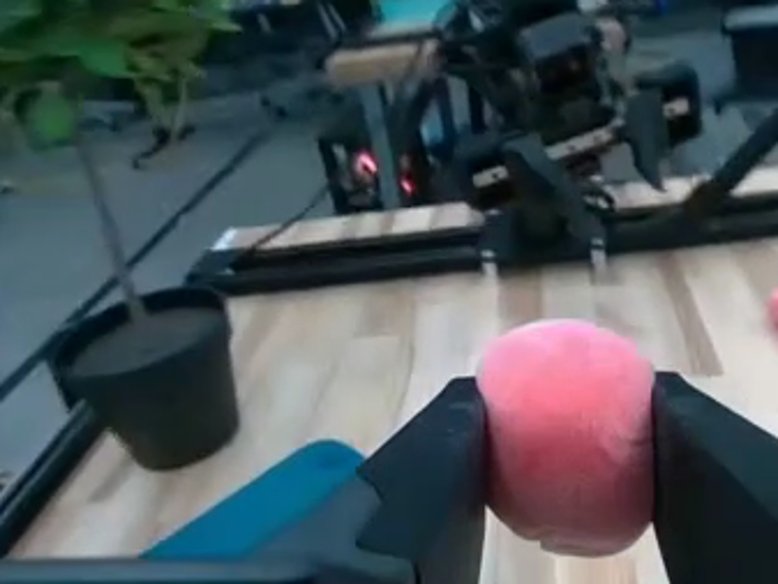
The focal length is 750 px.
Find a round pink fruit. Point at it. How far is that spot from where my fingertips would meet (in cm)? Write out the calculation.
Where the fingertips would meet: at (561, 410), depth ≈ 11.0 cm
Round pink fruit: at (564, 432), depth ≈ 9.6 cm
Forward = object depth - fingertip depth = 9.6 - 11.0 = -1.4 cm
Right of the fingertips ≈ -0.1 cm
Down from the fingertips ≈ 0.1 cm
Distance = sqrt(forward^2 + right^2 + down^2) = sqrt((-1.4)^2 + (-0.1)^2 + 0.1^2) = 1.4 cm
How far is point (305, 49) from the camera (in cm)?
464.1
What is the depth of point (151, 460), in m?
0.549
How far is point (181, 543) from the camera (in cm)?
38.9
